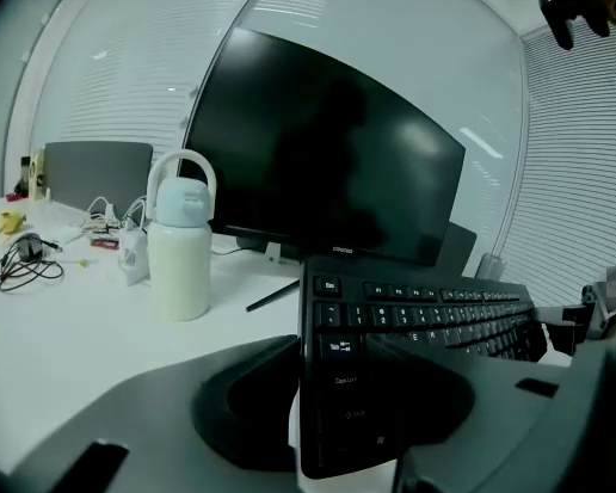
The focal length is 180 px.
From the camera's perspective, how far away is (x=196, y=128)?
0.231m

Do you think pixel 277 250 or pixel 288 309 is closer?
pixel 288 309

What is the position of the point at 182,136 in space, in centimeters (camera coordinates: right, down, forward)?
(-36.8, -30.8, 42.3)

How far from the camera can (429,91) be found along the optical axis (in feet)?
1.323

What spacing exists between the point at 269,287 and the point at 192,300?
0.527 feet

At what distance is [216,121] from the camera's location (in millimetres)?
235

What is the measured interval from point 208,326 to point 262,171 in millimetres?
242

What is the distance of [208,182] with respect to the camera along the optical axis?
22.6cm

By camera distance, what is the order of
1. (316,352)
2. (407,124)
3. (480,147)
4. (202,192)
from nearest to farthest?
1. (316,352)
2. (202,192)
3. (407,124)
4. (480,147)

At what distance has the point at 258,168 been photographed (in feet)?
0.893

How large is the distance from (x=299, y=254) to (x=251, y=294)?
0.197 metres

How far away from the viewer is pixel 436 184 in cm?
36.1

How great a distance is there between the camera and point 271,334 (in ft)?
0.795

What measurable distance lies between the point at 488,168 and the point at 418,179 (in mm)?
520

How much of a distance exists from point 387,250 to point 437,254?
19.6 cm

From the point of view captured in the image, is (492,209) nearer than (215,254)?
No

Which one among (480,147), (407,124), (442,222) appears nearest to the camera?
(407,124)

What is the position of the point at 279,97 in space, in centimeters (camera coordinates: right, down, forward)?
(-5.3, -24.0, 24.3)

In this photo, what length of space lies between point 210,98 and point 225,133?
0.064m

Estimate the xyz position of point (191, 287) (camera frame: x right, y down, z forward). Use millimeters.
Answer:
(-152, 52, 215)

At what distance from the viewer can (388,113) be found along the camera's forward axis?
28.8 centimetres

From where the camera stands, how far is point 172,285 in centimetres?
19.9

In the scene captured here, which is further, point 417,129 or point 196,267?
point 417,129
